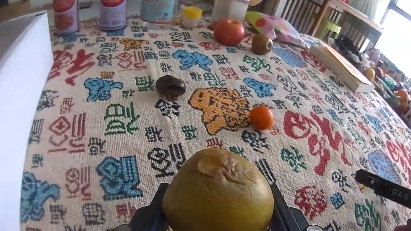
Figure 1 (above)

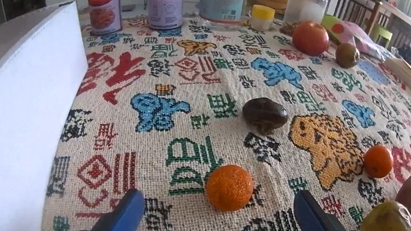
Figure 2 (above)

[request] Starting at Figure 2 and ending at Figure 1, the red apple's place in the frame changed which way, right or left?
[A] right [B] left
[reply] B
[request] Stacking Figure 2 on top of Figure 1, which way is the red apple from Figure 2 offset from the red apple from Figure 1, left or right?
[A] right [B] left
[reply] A
